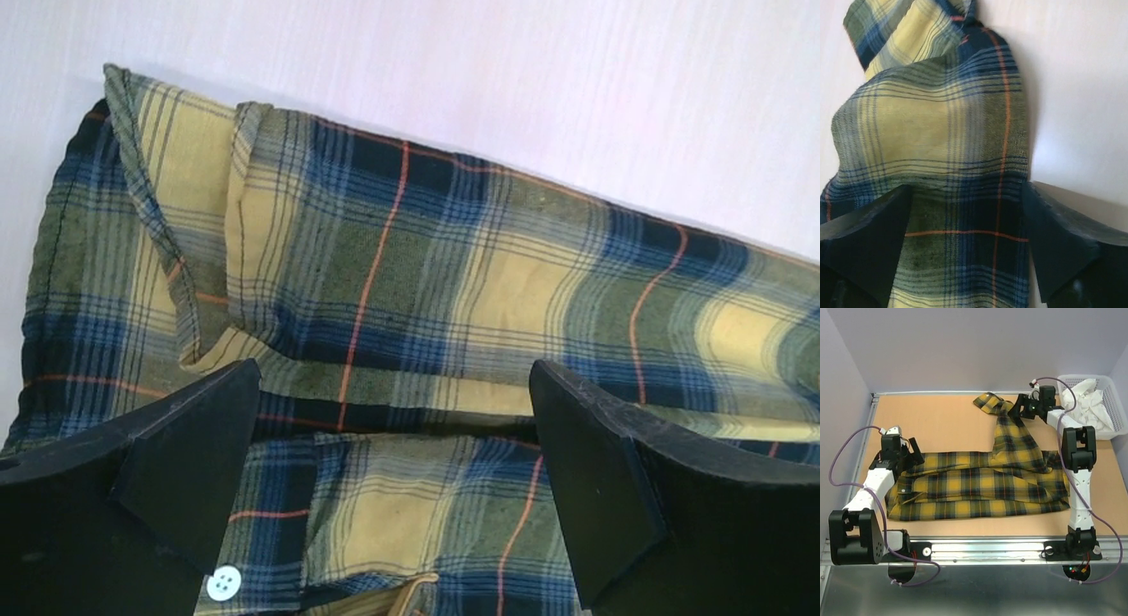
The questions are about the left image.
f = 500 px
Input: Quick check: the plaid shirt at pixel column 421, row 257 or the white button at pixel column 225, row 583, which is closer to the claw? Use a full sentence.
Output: Given the plaid shirt at pixel column 421, row 257 and the white button at pixel column 225, row 583, the closer one to the gripper is the plaid shirt.
